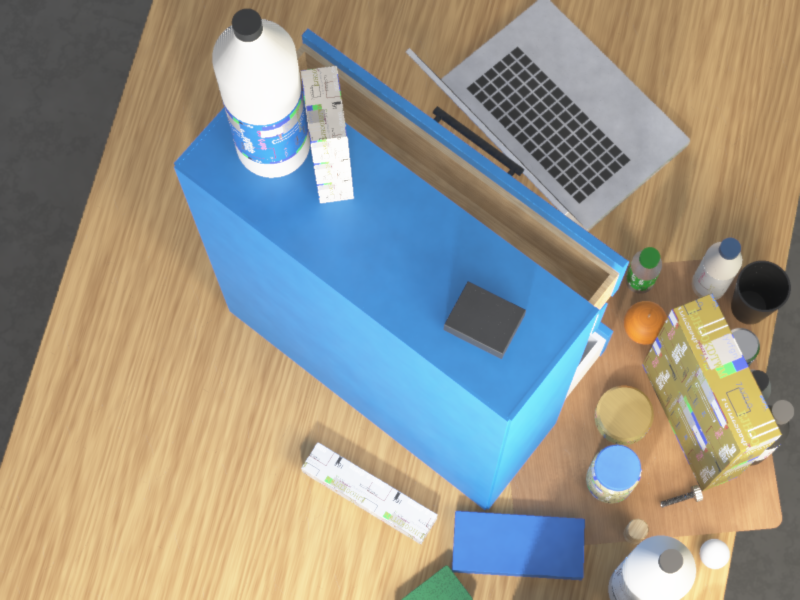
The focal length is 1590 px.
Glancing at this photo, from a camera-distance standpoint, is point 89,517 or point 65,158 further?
point 65,158

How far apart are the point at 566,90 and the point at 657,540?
79.3cm

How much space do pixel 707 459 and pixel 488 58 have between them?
744 mm

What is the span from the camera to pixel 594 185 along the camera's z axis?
8.158ft

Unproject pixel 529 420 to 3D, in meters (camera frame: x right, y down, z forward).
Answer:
(0.161, 0.150, 1.973)

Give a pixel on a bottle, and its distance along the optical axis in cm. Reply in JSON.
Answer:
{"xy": [717, 268], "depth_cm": 231.8}

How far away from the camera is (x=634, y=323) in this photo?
237.7 centimetres

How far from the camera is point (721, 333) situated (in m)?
2.121

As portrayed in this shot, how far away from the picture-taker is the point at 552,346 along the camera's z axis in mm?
1809

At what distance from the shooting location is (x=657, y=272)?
7.779 feet

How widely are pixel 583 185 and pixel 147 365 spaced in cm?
73.1

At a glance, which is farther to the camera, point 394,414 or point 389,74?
point 389,74

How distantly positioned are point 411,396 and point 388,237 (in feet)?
0.884

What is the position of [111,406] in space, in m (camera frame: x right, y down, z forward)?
(-0.436, 0.161, 2.402)

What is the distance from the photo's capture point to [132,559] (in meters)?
2.334

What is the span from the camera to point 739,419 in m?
2.086

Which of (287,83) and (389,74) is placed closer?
(287,83)

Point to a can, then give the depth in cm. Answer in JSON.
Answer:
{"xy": [624, 415], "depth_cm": 235.5}

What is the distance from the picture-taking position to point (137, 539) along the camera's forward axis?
2.342 metres
